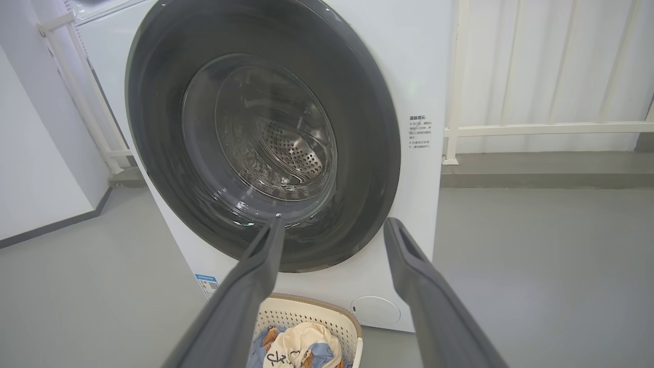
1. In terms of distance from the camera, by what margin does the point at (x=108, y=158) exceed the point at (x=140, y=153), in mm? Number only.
1262
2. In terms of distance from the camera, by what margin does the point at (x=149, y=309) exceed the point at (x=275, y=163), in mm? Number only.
272
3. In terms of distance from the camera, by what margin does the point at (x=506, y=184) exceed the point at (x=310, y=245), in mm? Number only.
644
